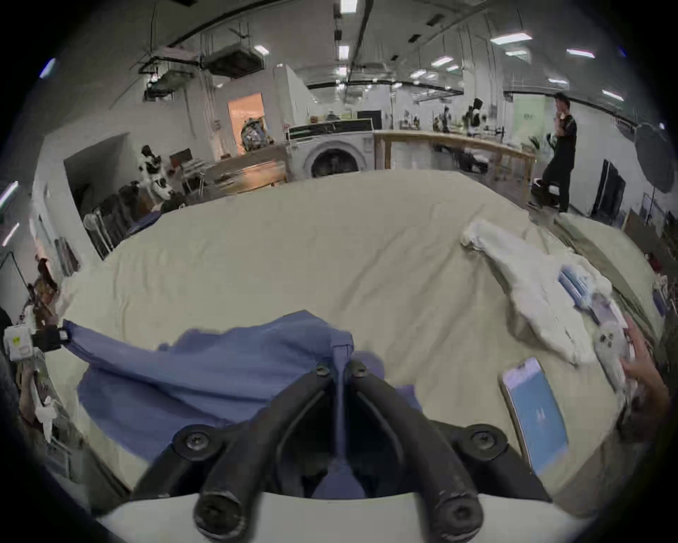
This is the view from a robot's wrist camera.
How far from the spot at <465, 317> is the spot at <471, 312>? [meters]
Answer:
0.016
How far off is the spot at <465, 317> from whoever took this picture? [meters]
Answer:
0.243
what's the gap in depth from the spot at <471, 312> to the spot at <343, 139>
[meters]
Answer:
0.935
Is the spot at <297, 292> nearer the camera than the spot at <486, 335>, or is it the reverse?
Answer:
spot at <486, 335>
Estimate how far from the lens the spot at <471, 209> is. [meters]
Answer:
0.492
